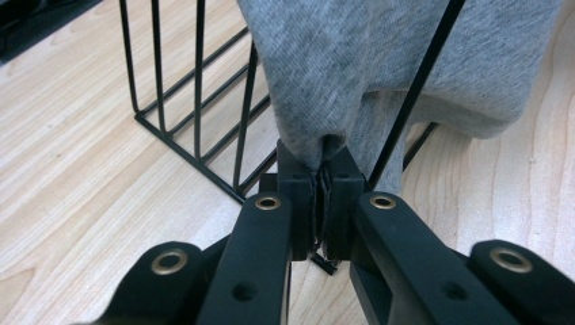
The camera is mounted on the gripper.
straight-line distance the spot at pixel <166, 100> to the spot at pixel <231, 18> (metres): 0.10
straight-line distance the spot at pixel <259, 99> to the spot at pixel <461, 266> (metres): 0.17
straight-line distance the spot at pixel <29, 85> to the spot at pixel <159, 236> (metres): 0.19
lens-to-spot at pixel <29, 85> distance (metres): 0.23
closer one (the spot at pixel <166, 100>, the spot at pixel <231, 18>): spot at pixel <166, 100>
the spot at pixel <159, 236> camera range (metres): 0.16
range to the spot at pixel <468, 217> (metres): 0.15
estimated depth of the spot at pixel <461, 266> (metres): 0.06
